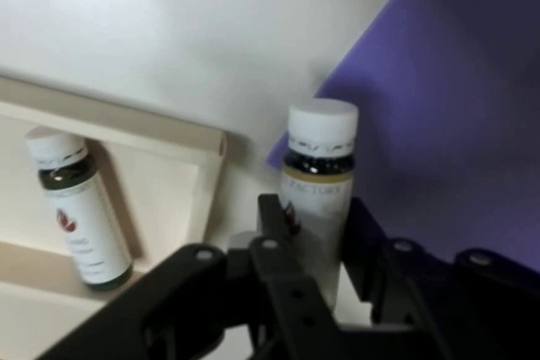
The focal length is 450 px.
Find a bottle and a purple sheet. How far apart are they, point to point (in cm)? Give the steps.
Bottle: pixel (69, 176), depth ≈ 18.2 cm
Purple sheet: pixel (479, 74), depth ≈ 18.2 cm
Offset in the image plane ≈ 16.9 cm
Depth offset = 18.2 - 18.2 = 0.0 cm
Straight-line distance = sqrt(offset in the image plane^2 + depth offset^2) = sqrt(16.9^2 + 0.0^2) = 16.9 cm
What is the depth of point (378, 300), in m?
0.13
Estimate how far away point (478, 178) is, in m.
0.20
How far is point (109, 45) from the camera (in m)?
0.18
